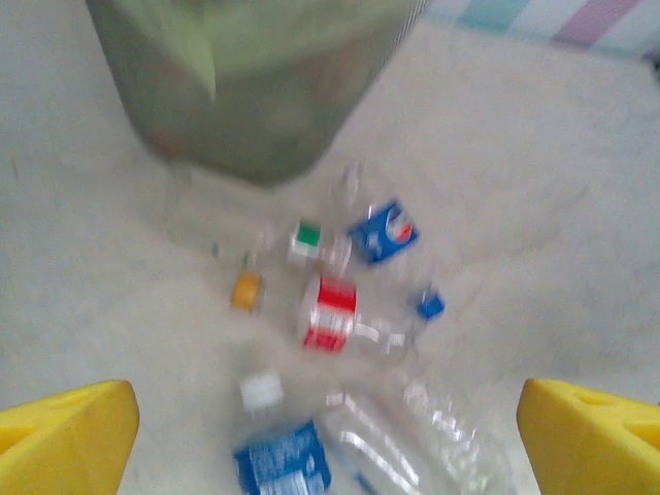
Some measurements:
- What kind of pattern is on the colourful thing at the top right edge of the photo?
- Pastel stripes
- The red-label bottle @ 330,309 or the bin @ 258,124: which one is nearer the camera? Format: JSON
- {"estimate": "bin"}
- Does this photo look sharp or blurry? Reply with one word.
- Blurry
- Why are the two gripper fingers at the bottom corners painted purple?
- They aren't purple; they're yellow.
- What distance separates pixel 272,418 from the camera? (in centimeters) A rough figure will do. Format: JSON
- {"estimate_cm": 33}
